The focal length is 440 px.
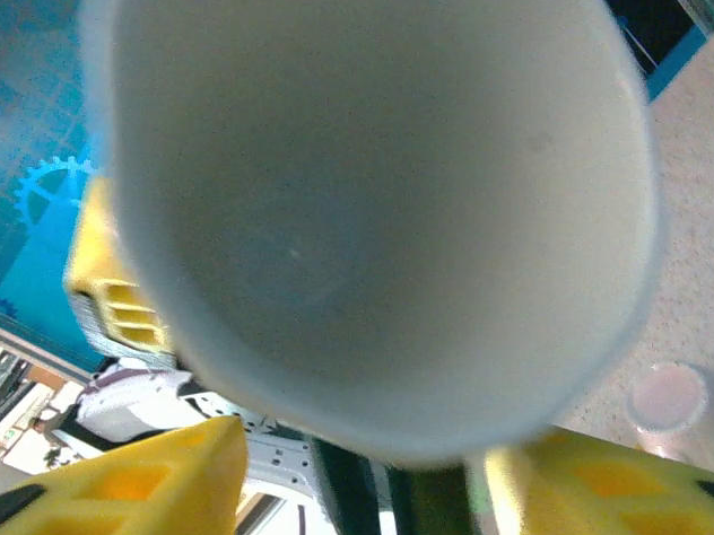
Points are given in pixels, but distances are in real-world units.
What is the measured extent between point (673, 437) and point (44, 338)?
0.799 meters

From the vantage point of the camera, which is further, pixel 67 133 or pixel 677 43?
pixel 677 43

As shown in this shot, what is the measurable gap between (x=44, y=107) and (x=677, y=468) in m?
0.738

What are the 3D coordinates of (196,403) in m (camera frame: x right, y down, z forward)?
(-0.121, 0.103, 0.331)

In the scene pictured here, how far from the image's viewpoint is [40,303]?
0.667 meters

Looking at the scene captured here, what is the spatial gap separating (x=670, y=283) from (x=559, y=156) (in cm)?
47.7

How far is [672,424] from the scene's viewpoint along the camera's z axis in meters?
0.266

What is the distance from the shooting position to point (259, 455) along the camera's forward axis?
0.449 m

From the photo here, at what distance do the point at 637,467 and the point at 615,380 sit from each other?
0.429 m

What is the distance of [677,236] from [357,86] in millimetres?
527

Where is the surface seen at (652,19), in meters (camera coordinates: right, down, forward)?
(0.449, -0.377, 0.668)

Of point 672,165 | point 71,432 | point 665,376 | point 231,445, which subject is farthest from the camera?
point 672,165

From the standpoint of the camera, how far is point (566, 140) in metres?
0.063

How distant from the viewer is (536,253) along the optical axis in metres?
0.065

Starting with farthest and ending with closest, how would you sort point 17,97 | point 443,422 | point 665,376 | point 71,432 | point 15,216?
point 15,216, point 17,97, point 71,432, point 665,376, point 443,422

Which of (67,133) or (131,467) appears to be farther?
(67,133)

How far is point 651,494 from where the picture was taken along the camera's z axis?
0.060 metres

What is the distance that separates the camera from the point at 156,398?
0.354 meters

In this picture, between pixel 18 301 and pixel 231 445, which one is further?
pixel 18 301

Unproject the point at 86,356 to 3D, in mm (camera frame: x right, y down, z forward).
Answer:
(-432, 142, 700)

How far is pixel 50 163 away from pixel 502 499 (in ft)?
2.354

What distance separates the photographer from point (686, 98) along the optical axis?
1.912 ft

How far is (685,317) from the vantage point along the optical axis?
0.410 meters
